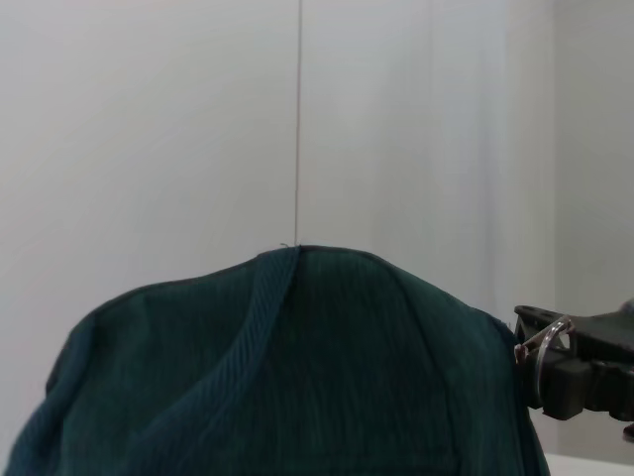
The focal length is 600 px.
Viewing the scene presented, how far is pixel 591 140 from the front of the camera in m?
1.594

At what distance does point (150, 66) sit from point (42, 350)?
0.256 meters

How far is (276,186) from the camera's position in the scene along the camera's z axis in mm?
670

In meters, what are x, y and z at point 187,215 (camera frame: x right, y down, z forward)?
(-0.115, -0.024, 0.564)

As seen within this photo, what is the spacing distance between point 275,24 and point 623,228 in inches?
47.48

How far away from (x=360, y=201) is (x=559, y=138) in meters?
1.047

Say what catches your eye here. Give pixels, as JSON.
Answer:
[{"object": "bag", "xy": [297, 376]}]

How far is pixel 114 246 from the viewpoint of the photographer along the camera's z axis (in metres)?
0.499

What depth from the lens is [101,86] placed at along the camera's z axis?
1.620ft

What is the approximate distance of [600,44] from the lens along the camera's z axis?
1.606m

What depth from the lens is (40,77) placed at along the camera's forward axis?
45.1 cm

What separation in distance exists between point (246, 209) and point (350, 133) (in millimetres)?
232

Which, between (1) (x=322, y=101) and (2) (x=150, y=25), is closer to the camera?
(2) (x=150, y=25)

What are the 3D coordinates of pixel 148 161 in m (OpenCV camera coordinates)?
(-0.142, -0.070, 0.529)

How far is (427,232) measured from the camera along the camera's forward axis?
970 millimetres

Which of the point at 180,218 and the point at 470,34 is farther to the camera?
the point at 470,34

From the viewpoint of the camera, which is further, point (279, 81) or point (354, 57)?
point (354, 57)

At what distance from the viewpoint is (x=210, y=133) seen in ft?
1.940
